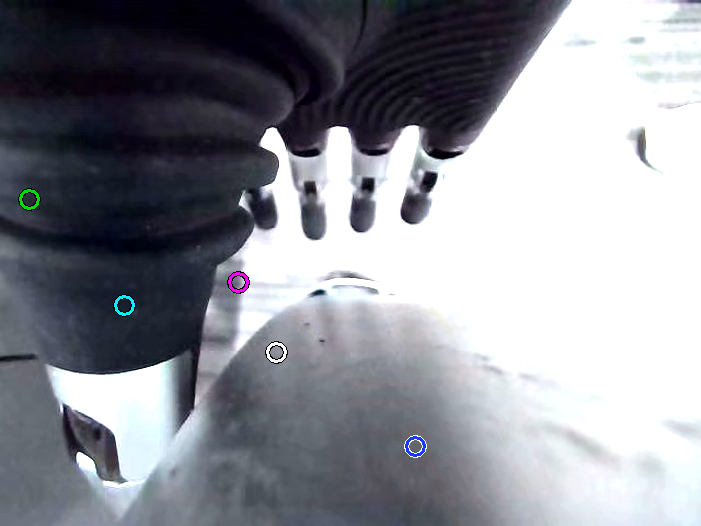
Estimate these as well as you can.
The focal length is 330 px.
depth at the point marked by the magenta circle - 0.636 m
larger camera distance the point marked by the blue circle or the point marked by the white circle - the point marked by the white circle
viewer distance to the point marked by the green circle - 0.041 m
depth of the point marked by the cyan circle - 0.054 m
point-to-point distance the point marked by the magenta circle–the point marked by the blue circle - 0.606 m
